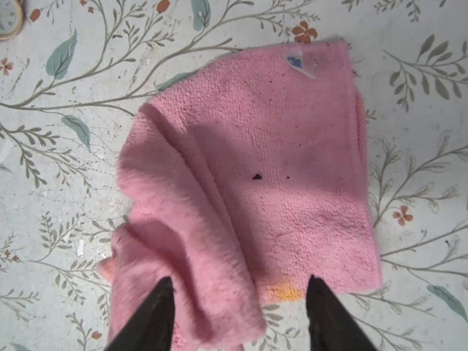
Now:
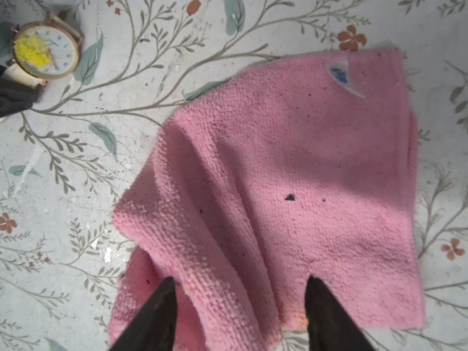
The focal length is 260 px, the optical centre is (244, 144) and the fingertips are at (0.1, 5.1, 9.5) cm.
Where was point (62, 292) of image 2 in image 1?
[31, 291]
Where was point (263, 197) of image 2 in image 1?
[233, 177]
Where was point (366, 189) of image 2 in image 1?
[324, 164]
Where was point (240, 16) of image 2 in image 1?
[206, 13]
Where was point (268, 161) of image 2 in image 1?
[236, 143]
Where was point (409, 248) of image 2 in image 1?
[364, 215]
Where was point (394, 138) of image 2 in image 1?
[344, 115]
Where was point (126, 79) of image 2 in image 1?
[99, 72]
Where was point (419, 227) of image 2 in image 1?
[373, 198]
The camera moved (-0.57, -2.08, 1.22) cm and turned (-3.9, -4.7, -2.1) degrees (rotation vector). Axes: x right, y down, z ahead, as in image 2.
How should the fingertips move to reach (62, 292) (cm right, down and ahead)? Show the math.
Same point in image 1: (31, 291)
Lens distortion: small
Corrected for the turn = (31, 291) rotated by (3.9, 4.7, 2.1) degrees = (66, 254)
Parallax in y = 254 - 292 = -38 px
Pixels from centre = 254 - 144 = 110 px
Depth = (focal length * move down - pixels from centre * move ahead) / parallax = (260 * (-2.08) - 110 * 1.22) / (-38) = (-540.8 - 134.2) / (-38) = -675 / (-38) = 17.8 cm
Right of the camera: about -12.5 cm
Down from the camera: about 9.5 cm
Offset = (right, down, depth) - fingertips = (-12.5, 9.5, 17.8) - (0.1, 5.1, 9.5) = (-12.6, 4.4, 8.3) cm
Would the fingertips close on that exact spot? no
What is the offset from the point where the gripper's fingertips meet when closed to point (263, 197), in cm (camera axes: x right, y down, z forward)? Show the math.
Same point in image 1: (233, 177)
Lens distortion: small
Corrected for the turn = (233, 177) rotated by (3.9, 4.7, 2.1) degrees = (253, 159)
Parallax in y = 159 - 197 = -38 px
Pixels from centre = 159 - 144 = 15 px
Depth = (focal length * move down - pixels from centre * move ahead) / parallax = (260 * (-2.08) - 15 * 1.22) / (-38) = (-540.8 - 18.3) / (-38) = -559.1 / (-38) = 14.7 cm
Right of the camera: about 1.1 cm
Down from the camera: about 2.8 cm
Offset = (right, down, depth) - fingertips = (1.1, 2.8, 14.7) - (0.1, 5.1, 9.5) = (1.0, -2.3, 5.2) cm
Would the fingertips close on that exact spot? no
